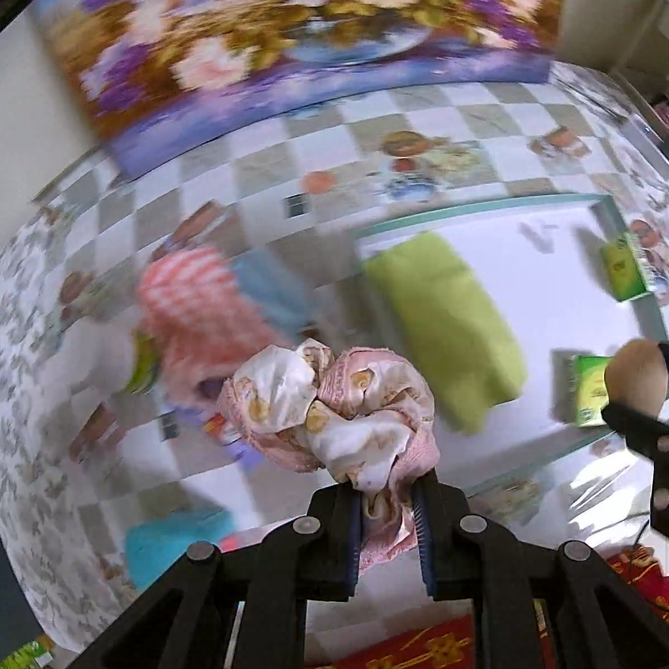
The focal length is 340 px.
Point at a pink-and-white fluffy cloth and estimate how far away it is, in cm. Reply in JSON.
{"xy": [355, 415], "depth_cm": 10.6}
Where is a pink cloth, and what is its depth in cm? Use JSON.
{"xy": [209, 329], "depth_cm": 23.0}
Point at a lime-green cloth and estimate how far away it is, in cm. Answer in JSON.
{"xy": [461, 344], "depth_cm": 26.2}
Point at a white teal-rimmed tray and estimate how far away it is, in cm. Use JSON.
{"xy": [532, 250], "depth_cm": 30.4}
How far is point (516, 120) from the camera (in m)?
0.321
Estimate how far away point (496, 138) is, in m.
0.317
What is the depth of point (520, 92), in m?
0.328
